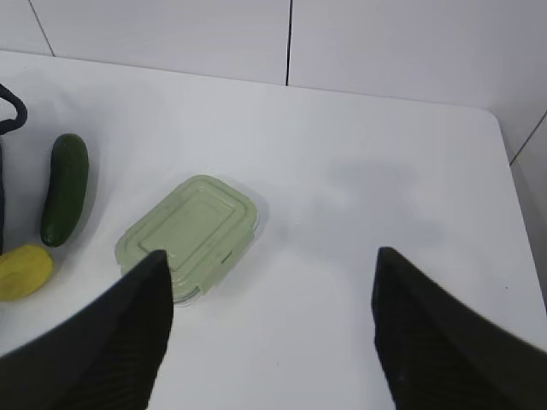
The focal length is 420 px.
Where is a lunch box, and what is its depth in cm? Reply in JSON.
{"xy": [190, 233], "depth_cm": 43.1}
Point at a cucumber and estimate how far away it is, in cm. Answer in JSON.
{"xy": [64, 189], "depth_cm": 49.3}
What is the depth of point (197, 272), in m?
0.406
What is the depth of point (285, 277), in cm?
46.6
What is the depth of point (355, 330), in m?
0.431
